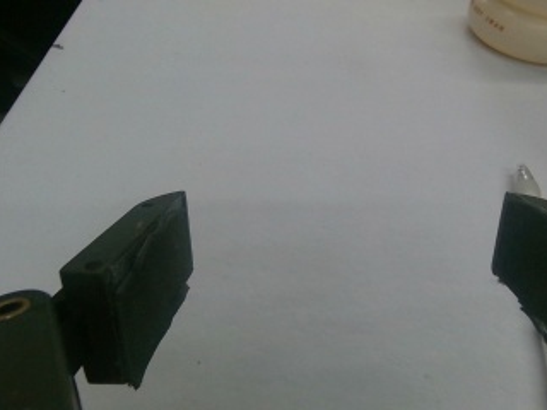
what is distance of the spot at (534,238) to the camera
(Unit: centimetres) Digits only.
=> 8.1
How far is the spot at (289,345) from me, looking through this camera? (Unit: centimetres) Digits only.
=> 13.3
How far into the scene is the spot at (382,337), counting from the camera? (Unit: centimetres) Digits only.
=> 13.5
